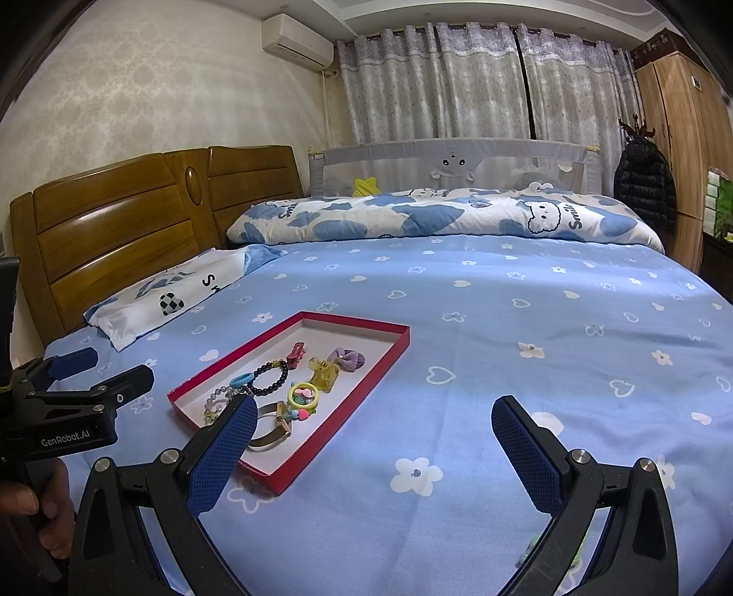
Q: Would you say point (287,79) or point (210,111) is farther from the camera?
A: point (287,79)
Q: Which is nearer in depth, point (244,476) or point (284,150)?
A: point (244,476)
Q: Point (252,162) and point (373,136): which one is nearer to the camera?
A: point (252,162)
